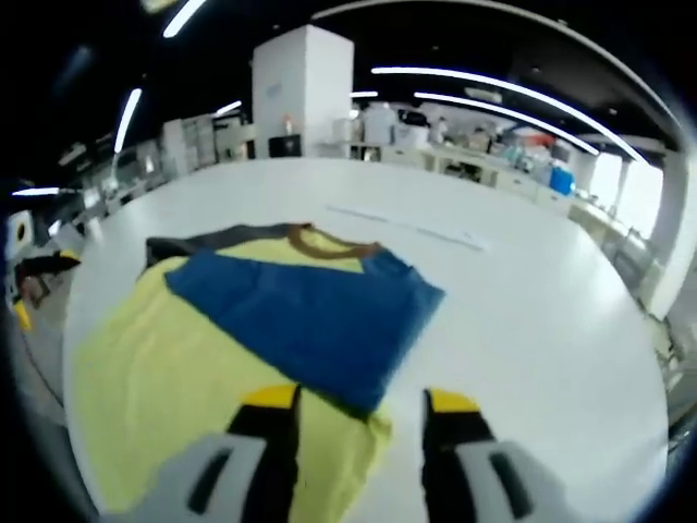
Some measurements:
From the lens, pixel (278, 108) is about 2.040 m away.
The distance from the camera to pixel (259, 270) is 0.227 m.
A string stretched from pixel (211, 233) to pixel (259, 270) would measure 0.165 m.
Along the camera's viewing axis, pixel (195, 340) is 0.163 m out.
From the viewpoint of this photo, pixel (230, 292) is 0.204 m away.
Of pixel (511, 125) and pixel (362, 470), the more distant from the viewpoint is pixel (511, 125).
